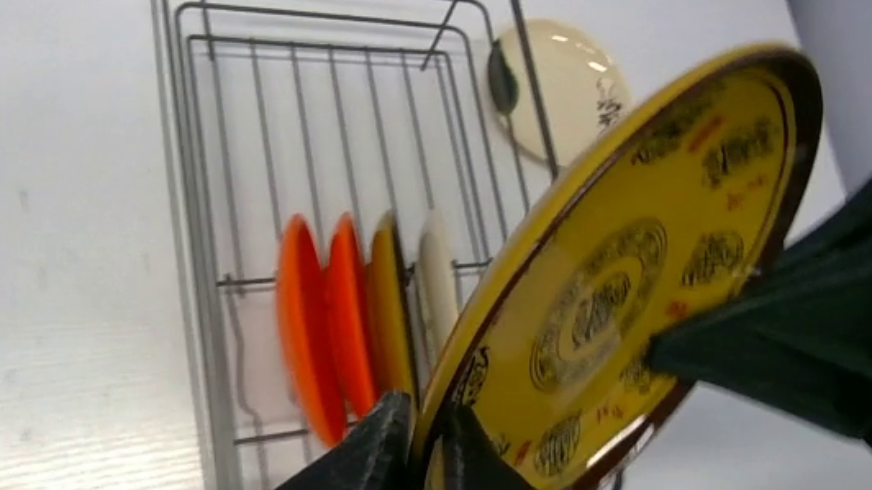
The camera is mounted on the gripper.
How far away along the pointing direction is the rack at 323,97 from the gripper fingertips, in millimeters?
398
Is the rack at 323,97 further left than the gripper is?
yes
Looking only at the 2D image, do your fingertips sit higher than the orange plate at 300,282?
no
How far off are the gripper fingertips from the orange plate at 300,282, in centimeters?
20.8
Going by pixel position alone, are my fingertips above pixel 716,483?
yes
